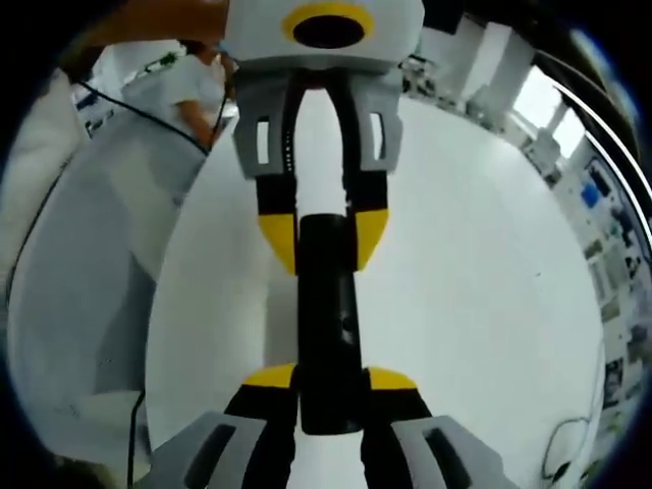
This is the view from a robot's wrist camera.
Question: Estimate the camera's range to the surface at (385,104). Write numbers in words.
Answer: nine centimetres

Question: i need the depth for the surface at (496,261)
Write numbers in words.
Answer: twenty-five centimetres

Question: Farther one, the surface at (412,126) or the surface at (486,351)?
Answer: the surface at (412,126)

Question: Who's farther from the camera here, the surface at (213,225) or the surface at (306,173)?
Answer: the surface at (306,173)

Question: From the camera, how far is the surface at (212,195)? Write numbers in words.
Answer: twenty-five centimetres

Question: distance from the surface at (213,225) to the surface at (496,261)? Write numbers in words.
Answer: thirty-nine centimetres

